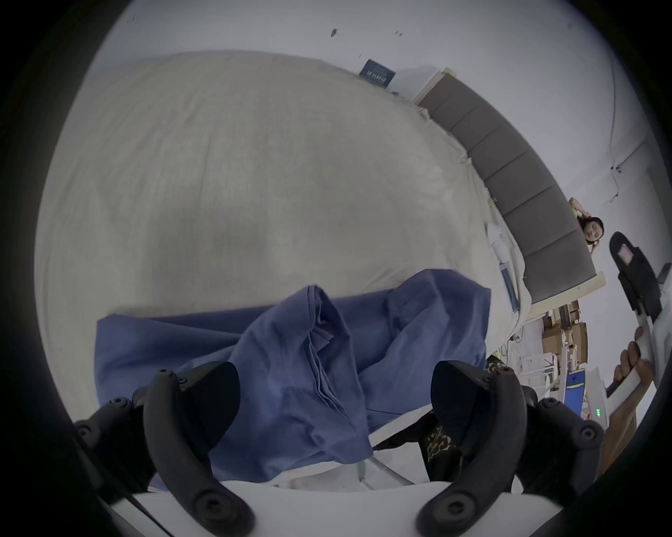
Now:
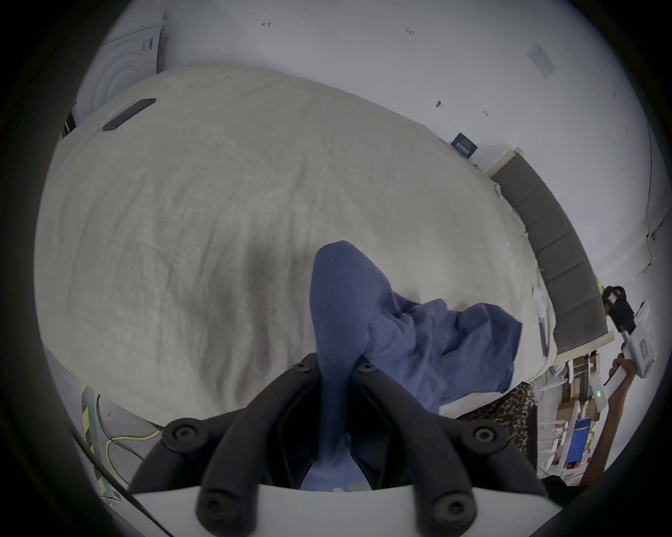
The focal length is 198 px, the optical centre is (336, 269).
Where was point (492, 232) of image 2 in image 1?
[405, 155]
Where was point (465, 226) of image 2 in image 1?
[337, 150]
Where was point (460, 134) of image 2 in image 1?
[369, 61]
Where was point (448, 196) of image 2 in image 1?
[310, 116]
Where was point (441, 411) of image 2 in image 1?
[286, 473]
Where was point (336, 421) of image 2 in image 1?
moved
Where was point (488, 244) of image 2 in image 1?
[393, 171]
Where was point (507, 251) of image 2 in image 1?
[437, 178]
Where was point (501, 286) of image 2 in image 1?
[424, 231]
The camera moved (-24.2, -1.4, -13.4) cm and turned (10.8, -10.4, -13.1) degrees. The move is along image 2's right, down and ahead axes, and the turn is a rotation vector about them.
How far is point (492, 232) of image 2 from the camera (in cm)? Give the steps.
In image 1: (405, 155)
Lens distortion: too large to triangulate
Depth by eye ≈ 51.8 cm
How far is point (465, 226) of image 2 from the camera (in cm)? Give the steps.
In image 1: (337, 150)
Lens distortion: too large to triangulate
Depth by eye ≈ 43.9 cm
